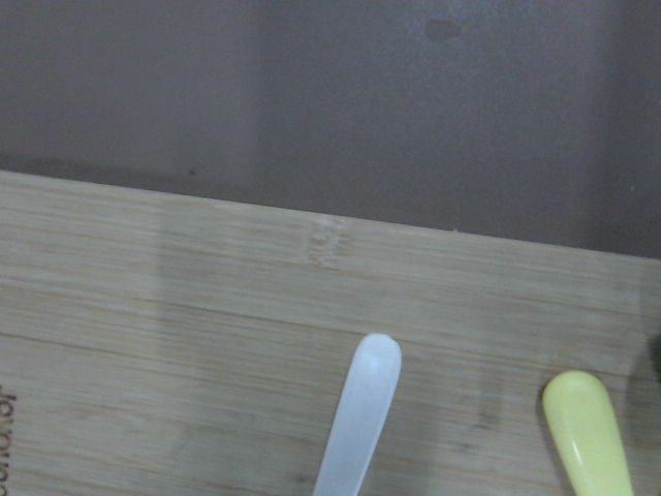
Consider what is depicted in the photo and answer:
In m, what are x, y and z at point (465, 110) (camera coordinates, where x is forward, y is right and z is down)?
(0.183, 0.051, -0.052)

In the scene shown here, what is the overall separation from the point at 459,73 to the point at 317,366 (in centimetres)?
12.3

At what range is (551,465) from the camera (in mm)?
172

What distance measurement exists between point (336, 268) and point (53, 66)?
0.144 meters

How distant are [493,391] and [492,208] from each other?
6.8 centimetres

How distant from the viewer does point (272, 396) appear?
0.587 feet

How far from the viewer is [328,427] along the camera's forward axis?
178mm

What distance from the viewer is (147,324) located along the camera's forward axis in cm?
18.1

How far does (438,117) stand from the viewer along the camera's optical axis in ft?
0.604

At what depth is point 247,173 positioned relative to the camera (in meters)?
0.192

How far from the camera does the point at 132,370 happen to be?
7.19 inches

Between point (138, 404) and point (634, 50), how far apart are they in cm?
23.0

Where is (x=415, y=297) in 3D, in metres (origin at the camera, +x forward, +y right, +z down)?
(0.173, 0.030, 0.018)

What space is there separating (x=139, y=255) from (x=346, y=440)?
10.2cm

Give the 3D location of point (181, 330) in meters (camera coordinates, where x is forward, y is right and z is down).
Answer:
(0.180, -0.057, 0.032)

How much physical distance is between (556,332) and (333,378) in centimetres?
8.2

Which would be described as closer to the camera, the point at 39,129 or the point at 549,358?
the point at 549,358

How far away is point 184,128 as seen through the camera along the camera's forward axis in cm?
19.3

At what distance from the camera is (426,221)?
18.7 cm
